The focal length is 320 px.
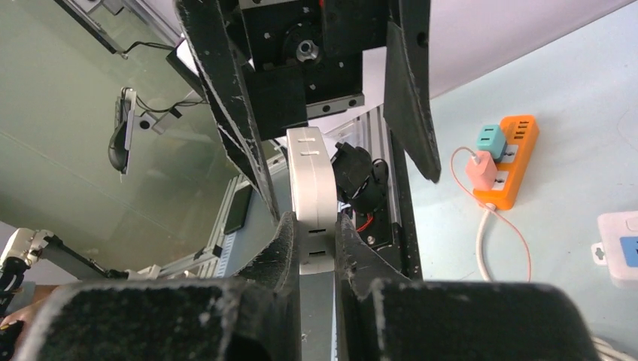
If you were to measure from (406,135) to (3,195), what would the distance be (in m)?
1.854

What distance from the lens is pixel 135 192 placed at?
1.585 metres

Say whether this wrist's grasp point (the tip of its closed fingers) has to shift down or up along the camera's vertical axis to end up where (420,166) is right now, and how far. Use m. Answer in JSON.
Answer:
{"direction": "up", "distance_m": 0.026}

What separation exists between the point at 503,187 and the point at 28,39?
5.292ft

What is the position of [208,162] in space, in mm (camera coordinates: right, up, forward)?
(-599, 100, 1705)

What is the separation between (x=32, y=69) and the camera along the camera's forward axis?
47.88 inches

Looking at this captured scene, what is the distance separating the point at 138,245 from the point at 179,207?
0.963ft

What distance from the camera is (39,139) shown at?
1.312m

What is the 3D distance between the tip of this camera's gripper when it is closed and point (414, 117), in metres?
0.086

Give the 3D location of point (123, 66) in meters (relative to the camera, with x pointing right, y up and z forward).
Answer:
(-0.819, 0.477, 1.327)

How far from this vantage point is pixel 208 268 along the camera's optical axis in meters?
0.858

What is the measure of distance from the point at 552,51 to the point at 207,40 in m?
0.676

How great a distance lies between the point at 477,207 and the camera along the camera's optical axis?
1.635 feet

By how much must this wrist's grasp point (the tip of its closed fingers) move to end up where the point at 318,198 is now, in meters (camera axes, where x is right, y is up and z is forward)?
(-0.001, 0.011, -0.021)

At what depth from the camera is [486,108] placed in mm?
609

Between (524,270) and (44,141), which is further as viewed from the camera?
(44,141)

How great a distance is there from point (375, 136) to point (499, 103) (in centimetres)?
27.1

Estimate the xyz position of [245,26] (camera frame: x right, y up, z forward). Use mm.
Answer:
(-43, 89, 184)

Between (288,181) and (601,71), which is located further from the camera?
(288,181)

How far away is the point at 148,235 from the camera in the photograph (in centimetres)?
170.6

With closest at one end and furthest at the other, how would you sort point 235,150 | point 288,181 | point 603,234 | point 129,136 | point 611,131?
point 235,150, point 603,234, point 611,131, point 129,136, point 288,181

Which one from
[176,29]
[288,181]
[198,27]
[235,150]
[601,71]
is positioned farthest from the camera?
[288,181]

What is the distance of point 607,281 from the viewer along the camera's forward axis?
351mm

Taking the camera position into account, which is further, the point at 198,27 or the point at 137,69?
the point at 137,69

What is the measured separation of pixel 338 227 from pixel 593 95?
57.7 centimetres

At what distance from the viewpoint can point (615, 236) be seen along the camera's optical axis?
0.345 metres

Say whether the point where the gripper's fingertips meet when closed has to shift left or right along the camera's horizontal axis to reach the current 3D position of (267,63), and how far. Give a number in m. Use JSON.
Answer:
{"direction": "left", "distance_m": 0.034}
